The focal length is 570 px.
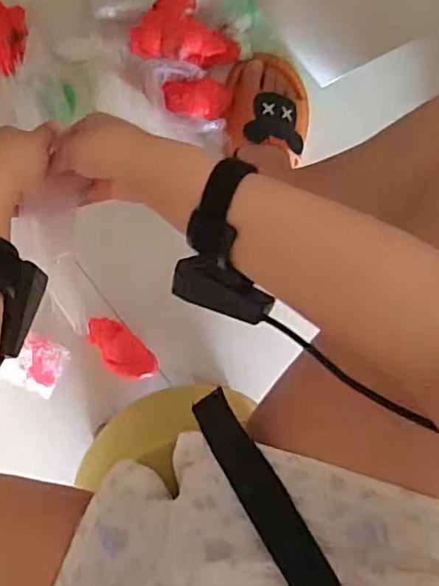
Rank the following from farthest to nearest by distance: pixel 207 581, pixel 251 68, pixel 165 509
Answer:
pixel 251 68, pixel 165 509, pixel 207 581

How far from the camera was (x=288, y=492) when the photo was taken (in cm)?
42.3

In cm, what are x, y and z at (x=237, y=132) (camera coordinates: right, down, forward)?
(2.3, -20.4, 71.2)

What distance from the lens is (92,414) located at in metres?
0.781

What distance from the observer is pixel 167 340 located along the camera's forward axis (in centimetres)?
78.7

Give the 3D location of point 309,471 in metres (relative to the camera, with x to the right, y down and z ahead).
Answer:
(0.059, 0.119, 0.421)

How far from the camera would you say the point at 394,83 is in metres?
0.679

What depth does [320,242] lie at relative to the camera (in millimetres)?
345

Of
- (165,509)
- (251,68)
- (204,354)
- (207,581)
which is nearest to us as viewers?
(207,581)

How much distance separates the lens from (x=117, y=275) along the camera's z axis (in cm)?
74.9

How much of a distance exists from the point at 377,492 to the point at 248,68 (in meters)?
0.531

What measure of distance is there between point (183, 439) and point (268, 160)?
14.27 inches

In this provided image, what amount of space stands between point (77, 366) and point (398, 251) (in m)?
0.544

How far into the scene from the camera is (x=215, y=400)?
51.6cm

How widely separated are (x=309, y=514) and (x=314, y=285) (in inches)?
6.40

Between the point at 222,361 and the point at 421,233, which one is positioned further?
the point at 222,361

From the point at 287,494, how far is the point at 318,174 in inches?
12.30

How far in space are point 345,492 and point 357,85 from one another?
0.505m

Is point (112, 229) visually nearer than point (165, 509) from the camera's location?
No

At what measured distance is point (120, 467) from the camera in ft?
1.640

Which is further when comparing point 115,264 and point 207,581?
point 115,264

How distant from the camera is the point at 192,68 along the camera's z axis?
679 mm

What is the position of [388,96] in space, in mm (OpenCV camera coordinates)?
(204, -239, 691)
